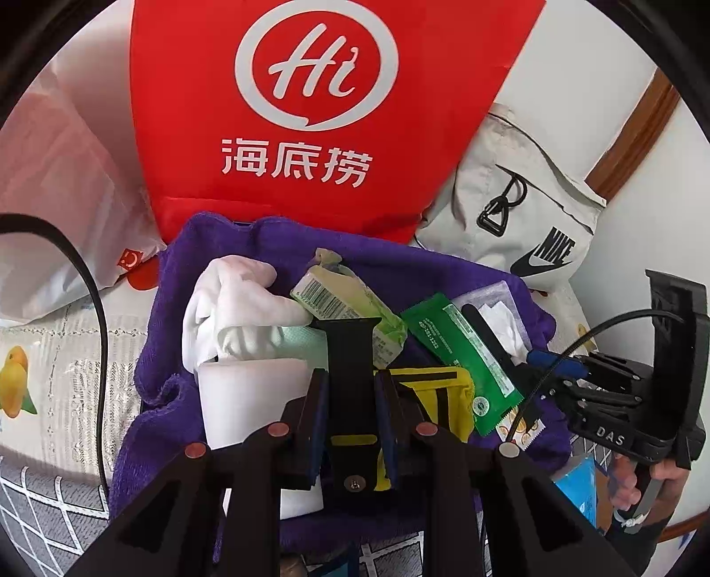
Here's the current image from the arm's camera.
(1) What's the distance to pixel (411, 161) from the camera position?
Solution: It's roughly 6.3 inches from the lens.
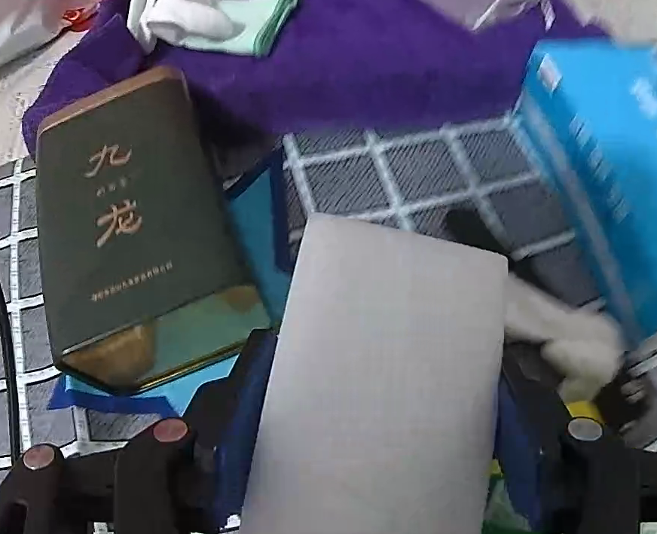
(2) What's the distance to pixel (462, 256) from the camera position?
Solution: It's roughly 3.6 inches from the lens.
